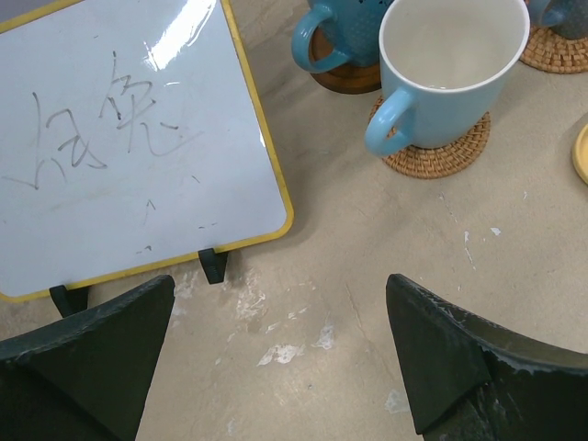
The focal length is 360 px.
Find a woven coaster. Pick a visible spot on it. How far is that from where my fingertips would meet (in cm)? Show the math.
Where the fingertips would meet: pixel (278, 283), depth ≈ 14.8 cm
Woven coaster: pixel (413, 161), depth ≈ 30.3 cm
Ahead = object depth - fingertip depth = 30.3 - 14.8 = 15.5 cm
Right of the fingertips ≈ 10.6 cm
Down from the fingertips ≈ -7.8 cm
Total distance = √(ahead² + right² + down²) = √(15.5² + 10.6² + (-7.8)²) = 20.3 cm
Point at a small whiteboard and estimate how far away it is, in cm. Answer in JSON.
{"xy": [140, 164], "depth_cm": 28.5}
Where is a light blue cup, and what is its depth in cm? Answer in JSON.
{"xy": [450, 52], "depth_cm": 26.4}
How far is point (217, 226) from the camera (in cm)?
29.5
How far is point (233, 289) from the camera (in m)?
0.32
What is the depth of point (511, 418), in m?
0.07
